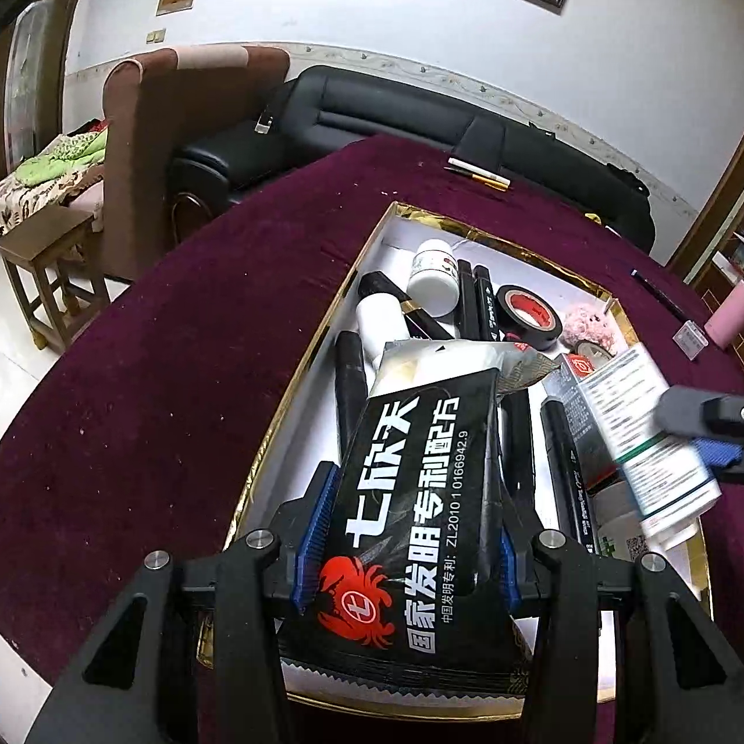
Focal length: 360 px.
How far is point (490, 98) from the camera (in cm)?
121.4
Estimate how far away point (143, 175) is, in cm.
77.8
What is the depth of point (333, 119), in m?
1.160
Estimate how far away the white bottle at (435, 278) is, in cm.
23.2
